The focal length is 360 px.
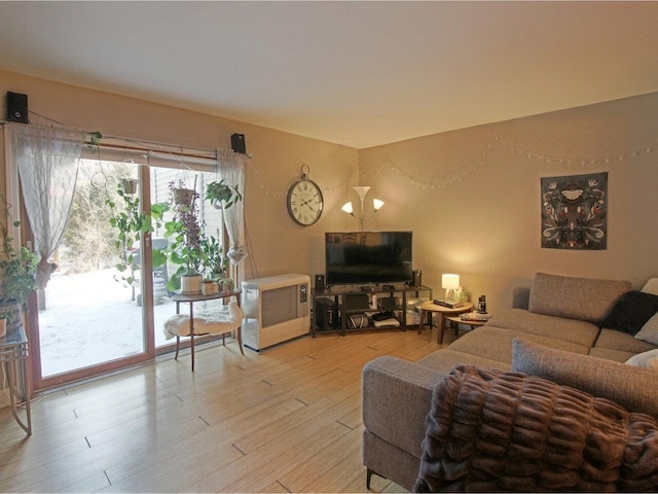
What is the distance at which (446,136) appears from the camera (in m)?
4.36

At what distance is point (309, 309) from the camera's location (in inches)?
167

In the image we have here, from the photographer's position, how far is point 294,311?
4.07m

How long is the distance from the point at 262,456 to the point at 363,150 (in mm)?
4254

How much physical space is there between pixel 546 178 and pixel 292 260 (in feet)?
9.69

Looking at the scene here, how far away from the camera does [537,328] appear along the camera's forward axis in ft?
9.77

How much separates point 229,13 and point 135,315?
9.14 ft

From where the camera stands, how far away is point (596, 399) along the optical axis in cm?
121

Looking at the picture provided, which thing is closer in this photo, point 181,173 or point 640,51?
point 640,51

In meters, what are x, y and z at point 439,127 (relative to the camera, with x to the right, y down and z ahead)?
(1.29, -1.40, 4.14)

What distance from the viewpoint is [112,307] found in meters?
3.32

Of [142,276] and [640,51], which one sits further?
[142,276]

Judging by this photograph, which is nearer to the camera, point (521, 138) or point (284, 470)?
point (284, 470)

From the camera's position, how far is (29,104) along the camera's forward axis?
265cm

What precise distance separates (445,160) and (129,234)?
11.8 ft

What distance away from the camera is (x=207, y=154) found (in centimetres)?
365

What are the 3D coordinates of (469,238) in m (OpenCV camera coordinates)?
(1.68, -0.10, 4.25)

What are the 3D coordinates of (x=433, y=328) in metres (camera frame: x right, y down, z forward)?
(1.31, 1.03, 4.46)

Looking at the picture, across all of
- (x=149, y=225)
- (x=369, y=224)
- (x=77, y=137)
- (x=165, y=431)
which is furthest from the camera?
(x=369, y=224)

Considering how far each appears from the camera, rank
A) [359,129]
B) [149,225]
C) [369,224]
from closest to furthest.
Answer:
[149,225] < [359,129] < [369,224]

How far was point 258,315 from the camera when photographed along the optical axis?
3689mm

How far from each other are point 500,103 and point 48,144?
149 inches

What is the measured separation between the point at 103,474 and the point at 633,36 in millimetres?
3910
